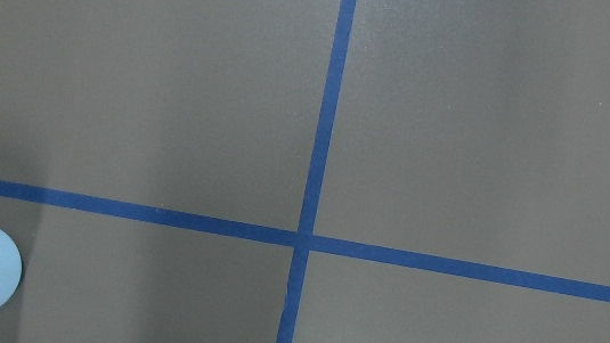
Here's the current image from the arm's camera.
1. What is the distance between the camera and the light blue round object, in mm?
Approx. 325 millimeters
